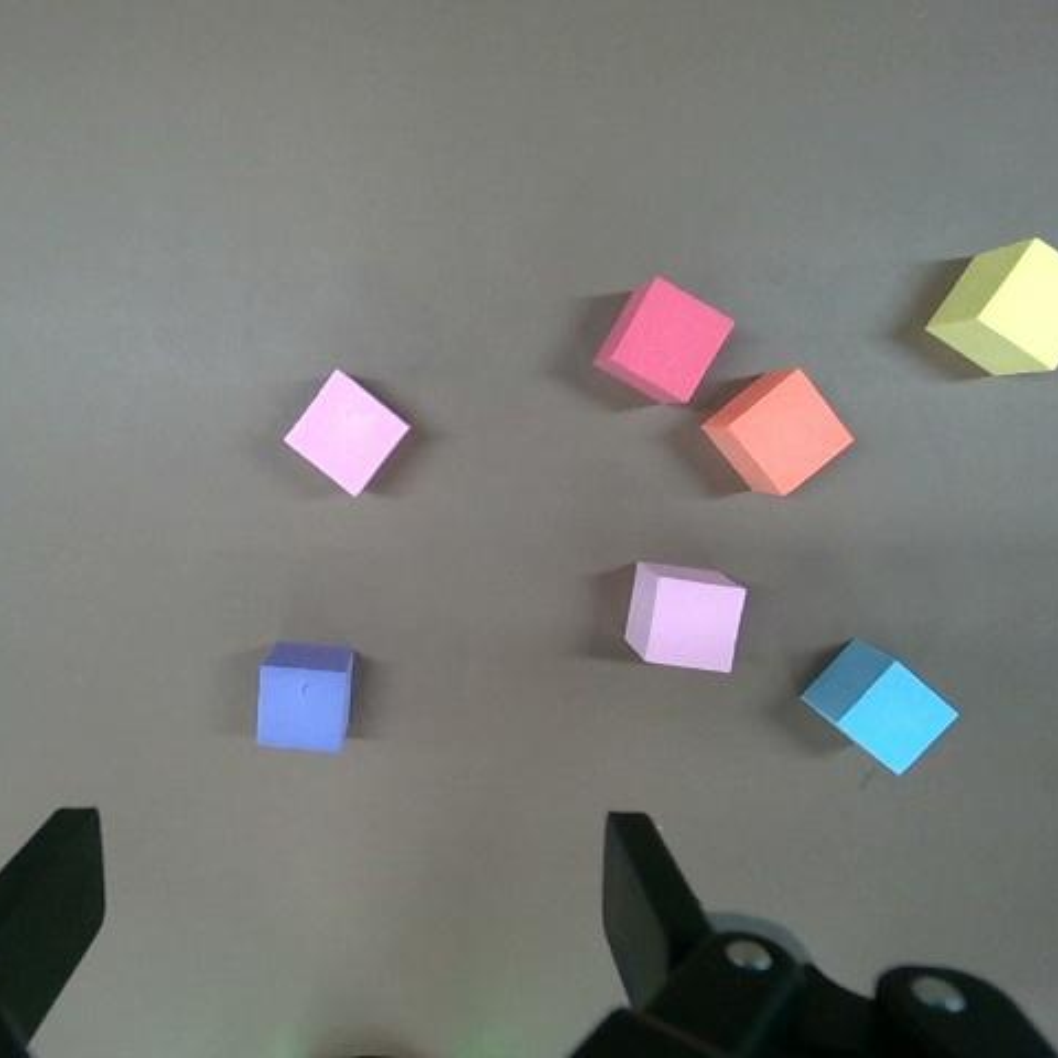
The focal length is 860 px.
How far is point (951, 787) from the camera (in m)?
0.65
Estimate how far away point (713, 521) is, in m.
0.63
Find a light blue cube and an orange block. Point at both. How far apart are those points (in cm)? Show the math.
Light blue cube: pixel (867, 693), depth ≈ 58.1 cm
Orange block: pixel (779, 430), depth ≈ 56.3 cm
Gap in the image plane ≈ 19.0 cm
Depth gap = 58.1 - 56.3 = 1.8 cm
Straight-line distance = √(gap in the image plane² + depth gap²) = √(19.0² + 1.8²) = 19.1 cm
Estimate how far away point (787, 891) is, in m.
0.67
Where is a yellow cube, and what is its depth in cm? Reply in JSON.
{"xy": [1023, 298], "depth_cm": 54.4}
